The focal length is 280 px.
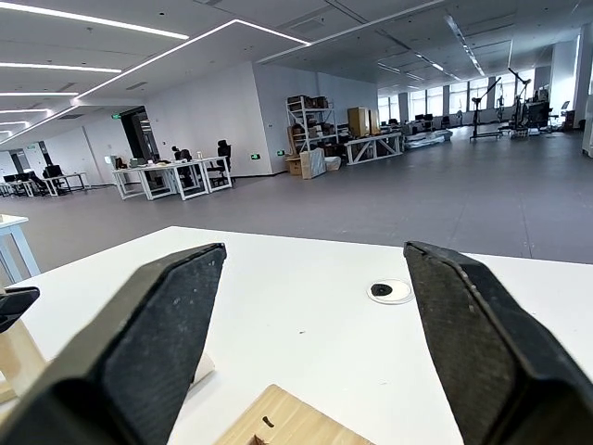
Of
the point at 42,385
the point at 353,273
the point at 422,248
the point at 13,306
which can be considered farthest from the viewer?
the point at 353,273

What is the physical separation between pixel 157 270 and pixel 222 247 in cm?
3.3

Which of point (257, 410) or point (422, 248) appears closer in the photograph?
point (422, 248)

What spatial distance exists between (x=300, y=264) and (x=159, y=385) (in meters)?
0.409

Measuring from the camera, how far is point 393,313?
1.037 ft

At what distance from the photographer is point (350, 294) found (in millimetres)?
364

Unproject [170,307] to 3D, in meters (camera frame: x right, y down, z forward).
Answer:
(-0.032, 0.017, 0.066)

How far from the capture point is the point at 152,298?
0.060 meters

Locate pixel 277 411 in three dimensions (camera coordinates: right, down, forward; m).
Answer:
(-0.021, 0.120, 0.193)

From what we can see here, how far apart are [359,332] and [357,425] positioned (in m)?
0.101

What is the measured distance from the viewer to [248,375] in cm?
26.6

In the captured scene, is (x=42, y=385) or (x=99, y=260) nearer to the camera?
(x=42, y=385)

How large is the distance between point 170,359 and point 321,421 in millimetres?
153

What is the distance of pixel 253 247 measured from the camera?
0.580 m

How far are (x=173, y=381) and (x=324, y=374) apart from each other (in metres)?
0.212

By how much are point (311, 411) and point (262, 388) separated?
76 mm

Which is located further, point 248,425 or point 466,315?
point 248,425

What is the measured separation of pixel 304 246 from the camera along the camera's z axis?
0.544m

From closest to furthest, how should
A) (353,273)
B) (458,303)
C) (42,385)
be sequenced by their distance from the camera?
1. (42,385)
2. (458,303)
3. (353,273)

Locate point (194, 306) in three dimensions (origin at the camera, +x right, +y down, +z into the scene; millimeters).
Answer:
(-31, 19, 77)

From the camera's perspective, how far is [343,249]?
502 mm

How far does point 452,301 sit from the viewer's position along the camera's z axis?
0.227 ft

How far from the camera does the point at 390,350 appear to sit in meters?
0.267
